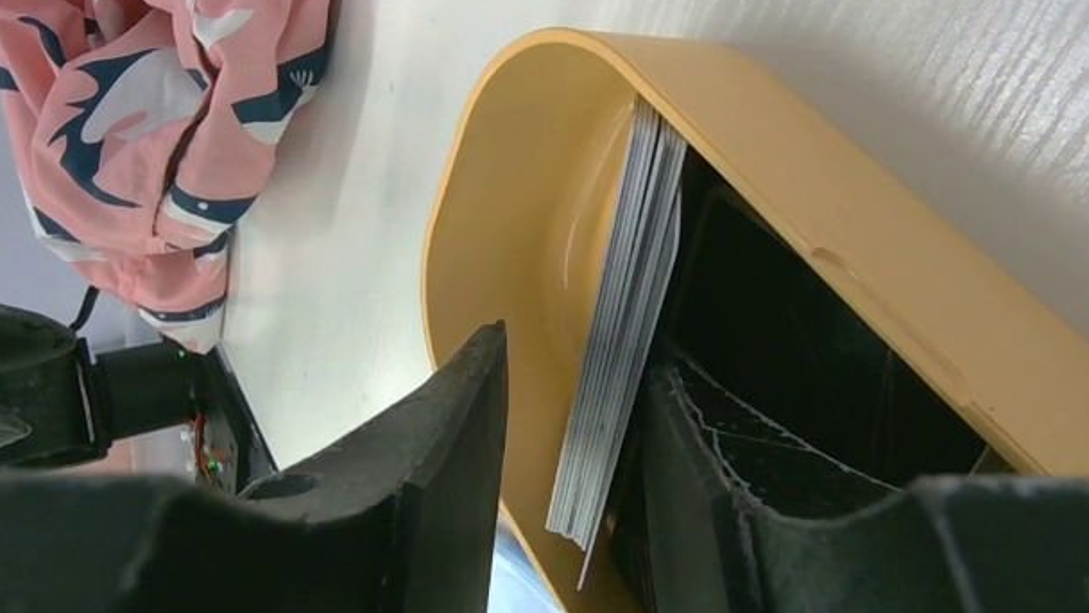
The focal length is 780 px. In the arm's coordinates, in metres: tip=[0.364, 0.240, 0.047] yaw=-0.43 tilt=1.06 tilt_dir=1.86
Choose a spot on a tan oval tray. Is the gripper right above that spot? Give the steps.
Tan oval tray: at (1048, 400)
Where the gripper would land: (589, 332)
Error right in the picture ≈ 0.081 m
Error up in the picture ≈ 0.008 m, after correcting for the viewing angle (in raw pixels, the point is below the landing spot)
Picture right, in the arm's axes = (cos(yaw), sin(yaw)) = (cos(-0.43), sin(-0.43)) = (0.909, -0.417)
Picture up, in the arm's axes = (-sin(yaw), cos(yaw)) = (0.417, 0.909)
Move = error right × picture right + error up × picture up = 0.081 × (0.909, -0.417) + 0.008 × (0.417, 0.909) = (0.077, -0.027) m
Target = tip + move = (0.364, 0.240) + (0.077, -0.027) = (0.441, 0.213) m
Length of the move = √(0.077² + (-0.027)²) = 0.082 m
Lined up (within 0.02 m)? 0.082 ≥ 0.02, so no
